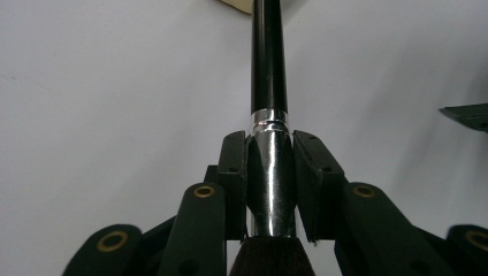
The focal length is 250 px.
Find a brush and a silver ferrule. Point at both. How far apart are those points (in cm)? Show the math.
Brush: pixel (272, 255), depth ≈ 6.9 cm
Silver ferrule: pixel (272, 186), depth ≈ 8.2 cm
Gap across the image ≈ 1.7 cm
Depth gap = 8.2 - 6.9 = 1.3 cm
Distance = √(gap across the image² + depth gap²) = √(1.7² + 1.3²) = 2.1 cm
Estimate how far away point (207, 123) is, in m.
0.194
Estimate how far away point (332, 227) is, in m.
0.074
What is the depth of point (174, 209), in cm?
16.7
